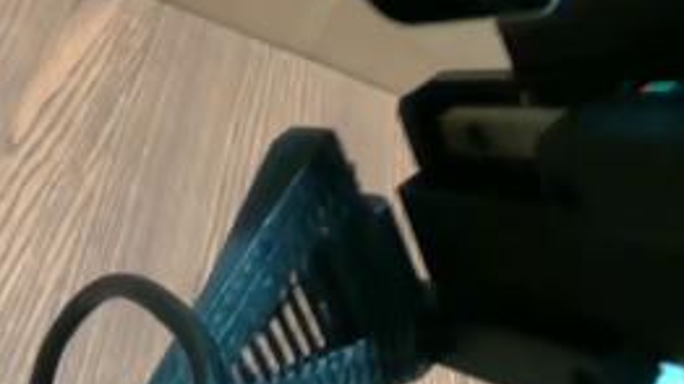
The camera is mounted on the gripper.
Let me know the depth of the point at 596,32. 158 millimetres
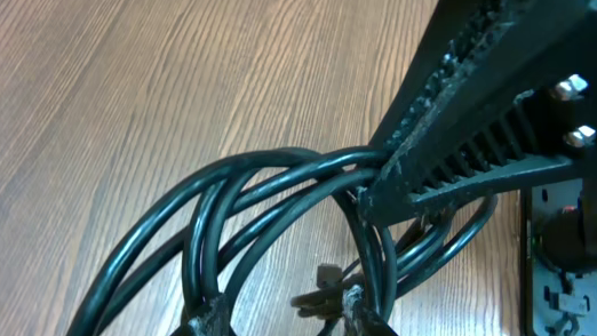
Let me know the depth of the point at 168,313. 371 millimetres
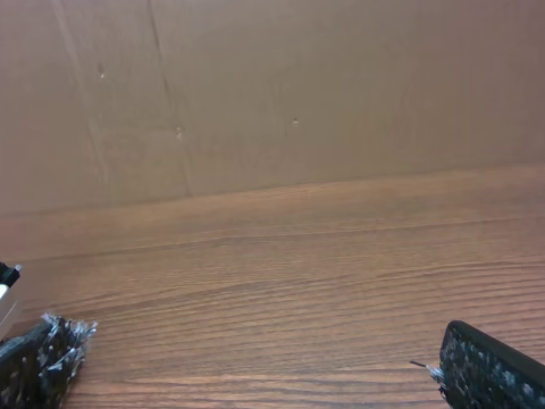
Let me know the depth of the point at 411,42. 538 millimetres
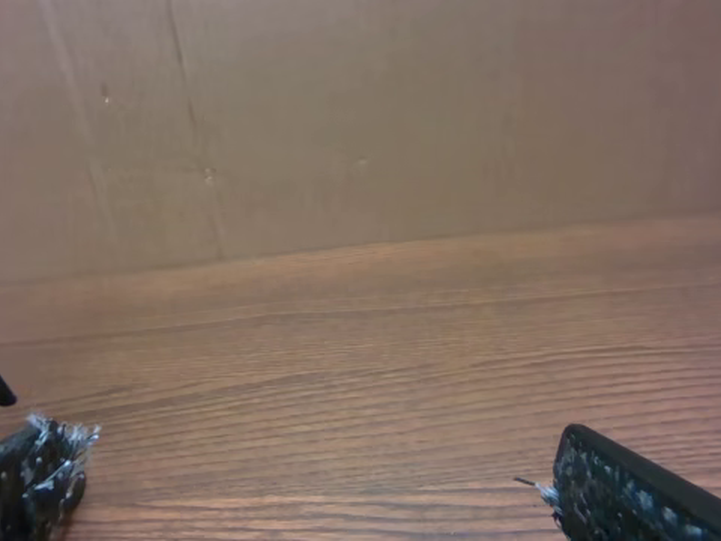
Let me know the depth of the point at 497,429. 338 millimetres
